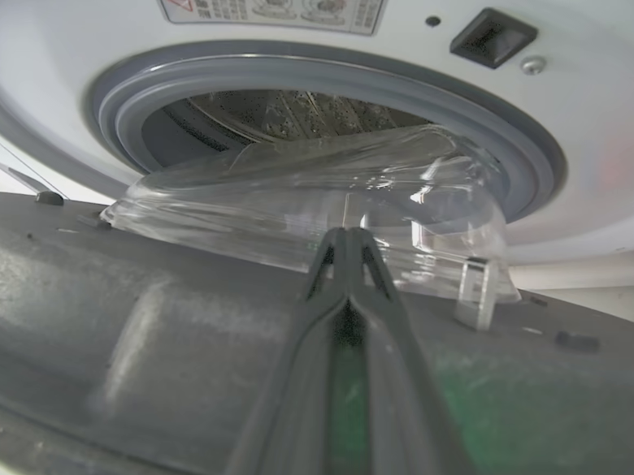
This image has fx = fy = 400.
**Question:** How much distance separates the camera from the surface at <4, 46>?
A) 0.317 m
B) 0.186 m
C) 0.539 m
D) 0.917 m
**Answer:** B

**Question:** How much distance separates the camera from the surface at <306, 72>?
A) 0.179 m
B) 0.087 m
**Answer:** A

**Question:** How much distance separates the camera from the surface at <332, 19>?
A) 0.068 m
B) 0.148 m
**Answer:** B

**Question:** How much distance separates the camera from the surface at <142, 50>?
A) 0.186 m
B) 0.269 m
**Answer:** A

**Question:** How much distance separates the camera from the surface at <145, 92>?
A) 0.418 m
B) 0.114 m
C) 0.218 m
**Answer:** C

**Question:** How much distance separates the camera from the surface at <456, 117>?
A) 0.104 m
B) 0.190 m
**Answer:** B

